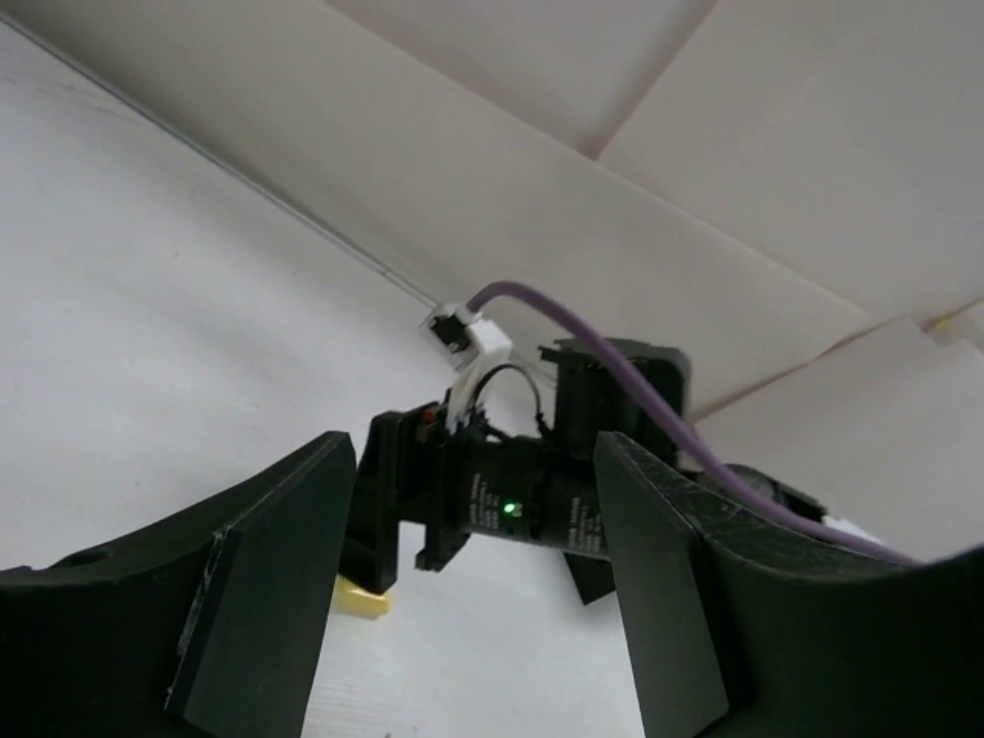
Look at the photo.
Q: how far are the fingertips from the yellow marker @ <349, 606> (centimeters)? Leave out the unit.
31.9

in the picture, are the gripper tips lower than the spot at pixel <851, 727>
no

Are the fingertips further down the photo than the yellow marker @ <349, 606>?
no

